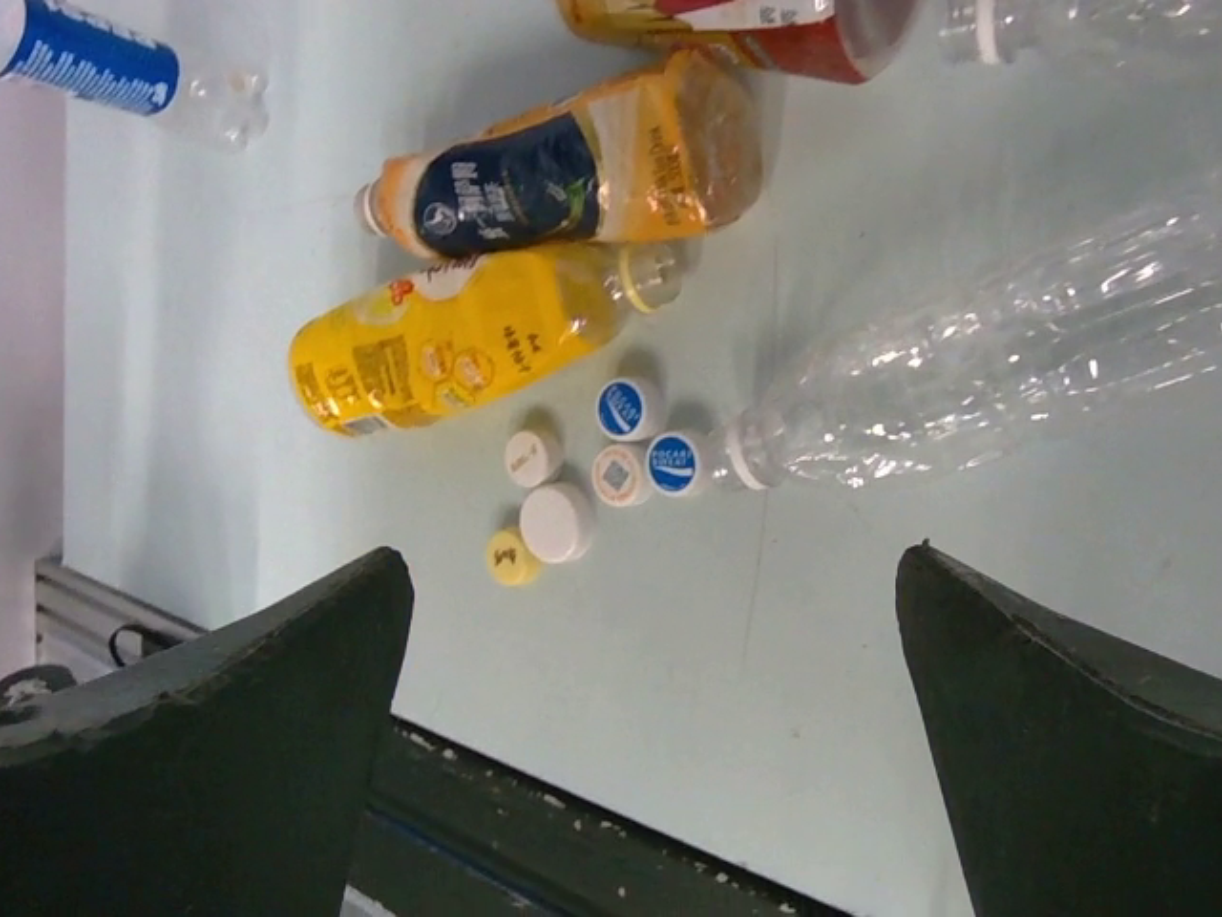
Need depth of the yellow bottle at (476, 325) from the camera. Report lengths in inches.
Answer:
About 15.2 in.
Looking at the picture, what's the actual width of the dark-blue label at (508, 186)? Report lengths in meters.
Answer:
Best guess: 0.049 m.
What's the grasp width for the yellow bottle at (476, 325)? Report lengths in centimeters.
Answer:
About 6.5 cm across.
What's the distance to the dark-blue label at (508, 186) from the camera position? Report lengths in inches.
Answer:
Maybe 14.2 in.
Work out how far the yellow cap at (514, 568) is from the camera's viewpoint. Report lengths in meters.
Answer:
Estimated at 0.428 m.
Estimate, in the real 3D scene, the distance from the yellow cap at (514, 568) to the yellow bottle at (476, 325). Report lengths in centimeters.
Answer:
Around 12.7 cm, point to point.
